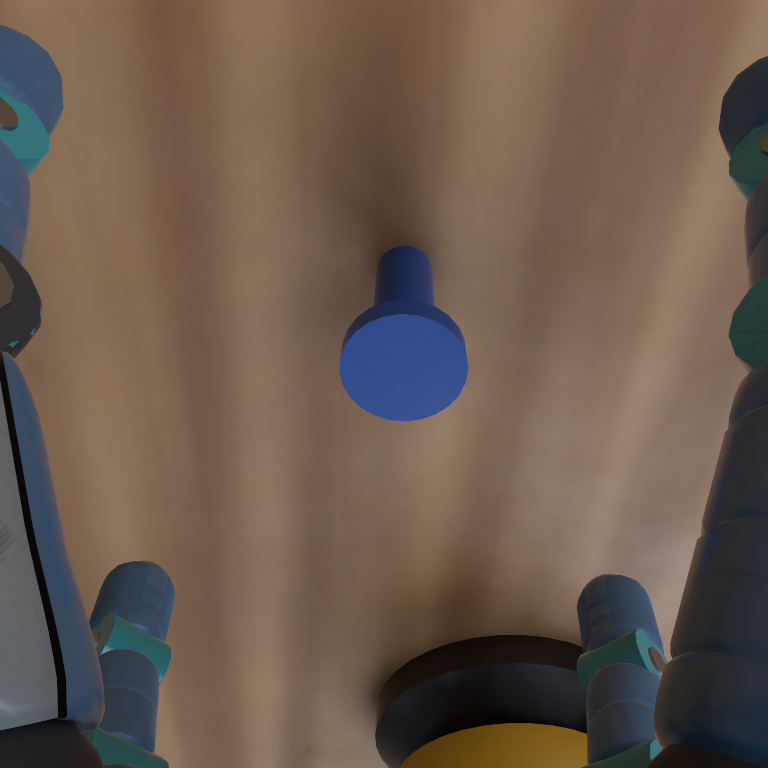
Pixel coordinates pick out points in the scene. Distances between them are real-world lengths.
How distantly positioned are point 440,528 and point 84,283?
111 millimetres

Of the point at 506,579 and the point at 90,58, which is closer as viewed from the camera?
the point at 90,58

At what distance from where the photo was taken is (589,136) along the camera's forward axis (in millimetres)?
134

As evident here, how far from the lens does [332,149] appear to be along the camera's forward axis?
137 millimetres

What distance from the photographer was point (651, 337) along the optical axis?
0.16 meters

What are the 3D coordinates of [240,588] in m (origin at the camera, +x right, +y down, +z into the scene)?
(-0.043, 0.062, 0.213)

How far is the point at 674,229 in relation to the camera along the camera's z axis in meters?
0.14

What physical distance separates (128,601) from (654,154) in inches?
5.36

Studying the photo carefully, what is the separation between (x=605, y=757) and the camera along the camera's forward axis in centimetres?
11.5

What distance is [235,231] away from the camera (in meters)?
0.15

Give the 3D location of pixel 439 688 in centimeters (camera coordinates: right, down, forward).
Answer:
(1.7, 9.5, 22.0)

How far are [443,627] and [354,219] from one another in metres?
0.14

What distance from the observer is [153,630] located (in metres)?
0.14

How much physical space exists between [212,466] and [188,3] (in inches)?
4.27

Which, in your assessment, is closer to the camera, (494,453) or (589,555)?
(494,453)

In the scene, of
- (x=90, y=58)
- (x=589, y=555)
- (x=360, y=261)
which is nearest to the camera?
(x=90, y=58)

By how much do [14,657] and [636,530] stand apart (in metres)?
0.18

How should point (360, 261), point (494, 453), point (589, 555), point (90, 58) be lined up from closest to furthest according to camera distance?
point (90, 58) < point (360, 261) < point (494, 453) < point (589, 555)

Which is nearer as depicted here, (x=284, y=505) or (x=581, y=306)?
(x=581, y=306)

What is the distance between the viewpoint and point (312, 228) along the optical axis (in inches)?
5.77

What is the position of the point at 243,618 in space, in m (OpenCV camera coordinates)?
(-0.044, 0.074, 0.222)

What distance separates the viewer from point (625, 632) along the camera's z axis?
13.9cm

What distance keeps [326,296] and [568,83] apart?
64mm
